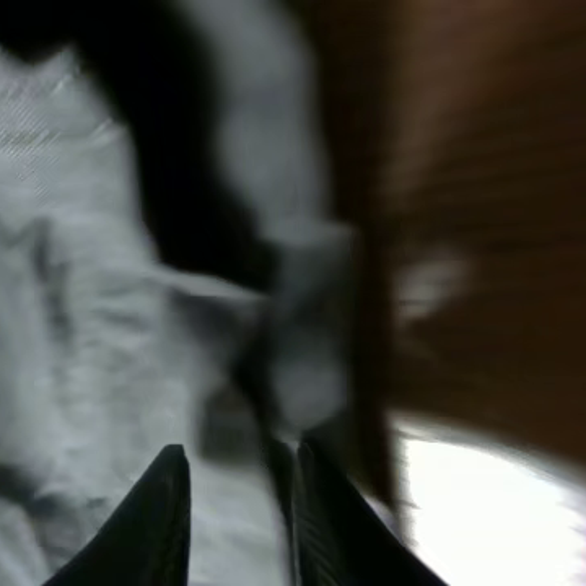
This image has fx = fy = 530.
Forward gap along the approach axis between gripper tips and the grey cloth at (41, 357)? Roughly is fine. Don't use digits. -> fifty-one millimetres
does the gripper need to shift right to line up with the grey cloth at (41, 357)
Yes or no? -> no
